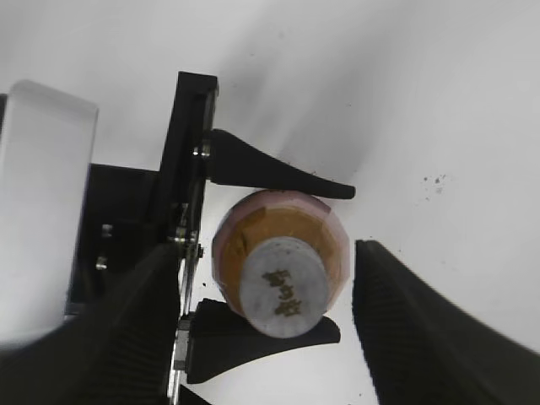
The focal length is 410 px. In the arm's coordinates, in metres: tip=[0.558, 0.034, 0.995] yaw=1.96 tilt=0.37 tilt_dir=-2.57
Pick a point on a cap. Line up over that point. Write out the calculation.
Cap: at (283, 288)
Where the gripper would land: (269, 268)
Gap right in the image ≈ 0.004 m
Gap up in the image ≈ -0.006 m
Image right, in the arm's axes = (cos(yaw), sin(yaw)) = (cos(1.96), sin(1.96)) = (-0.379, 0.925)
Image up, in the arm's axes = (-sin(yaw), cos(yaw)) = (-0.925, -0.379)
Move = gap right × image right + gap up × image up = 0.004 × (-0.379, 0.925) + (-0.006) × (-0.925, -0.379) = (0.004, 0.006) m
Target = tip + move = (0.558, 0.034) + (0.004, 0.006) = (0.562, 0.040) m
Distance to move = √(0.004² + 0.006²) = 0.007 m
Lined up to begin with (within 0.02 m)? 0.007 < 0.02, so yes
